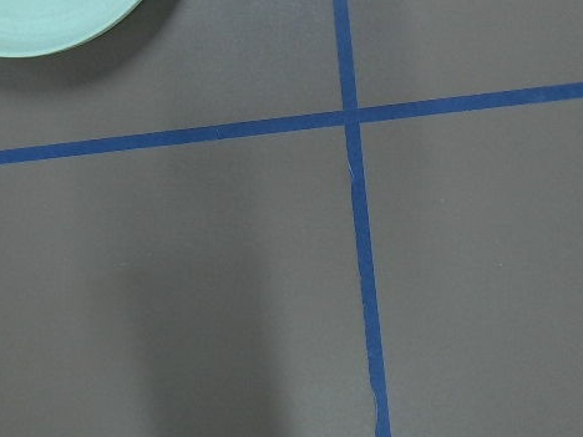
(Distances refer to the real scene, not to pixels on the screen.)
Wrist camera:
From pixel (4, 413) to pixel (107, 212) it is 16.4cm.
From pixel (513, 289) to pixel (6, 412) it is 36.5cm.
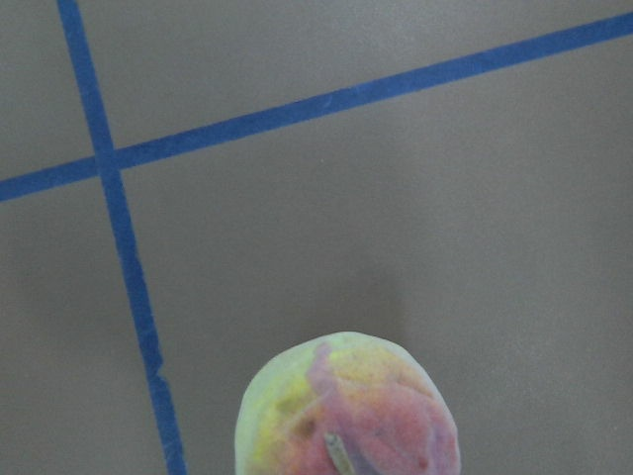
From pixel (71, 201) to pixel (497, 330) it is 21.2cm.
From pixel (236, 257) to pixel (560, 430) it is 17.1cm.
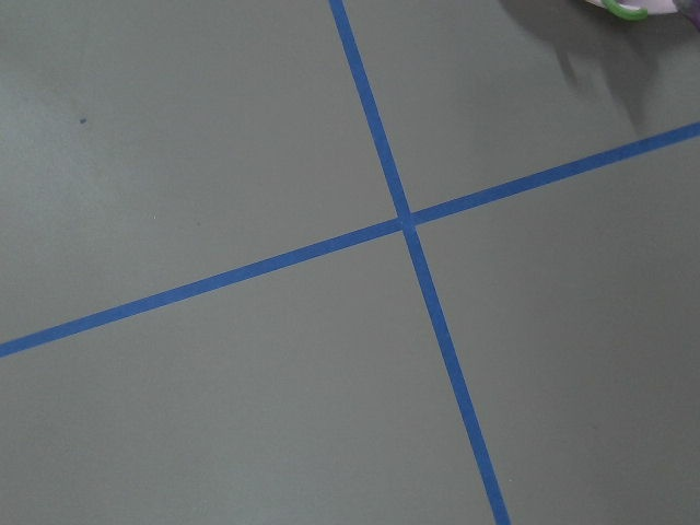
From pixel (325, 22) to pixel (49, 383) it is 35.5cm.
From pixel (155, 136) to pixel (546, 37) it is 30.8cm.
